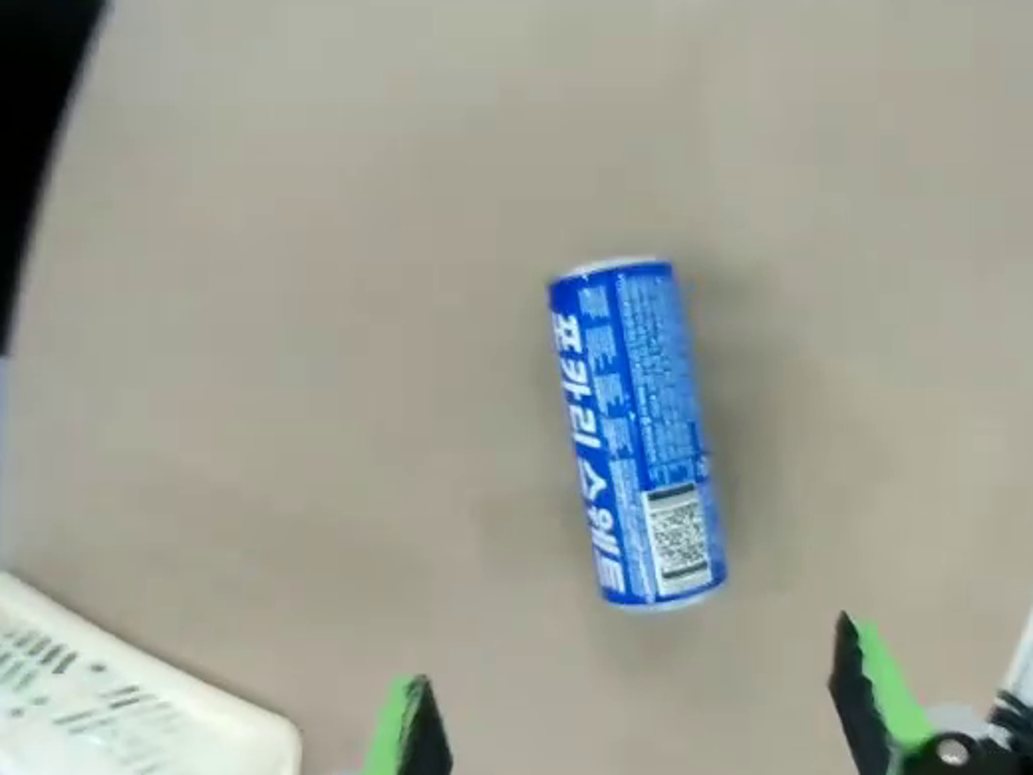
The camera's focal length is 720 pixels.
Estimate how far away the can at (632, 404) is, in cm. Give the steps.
Physical size ~ 13.0 cm
Opposite edges: (608, 262), (667, 607)
Apparent size = sqrt((667 - 608)**2 + (607 - 262)**2) = 350 px
Distance = focal length * physical size / apparent size = 720 * 13.0 / 350 = 26.7 cm
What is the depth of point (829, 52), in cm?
28.4
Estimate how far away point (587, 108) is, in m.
0.297
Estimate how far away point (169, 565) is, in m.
0.345
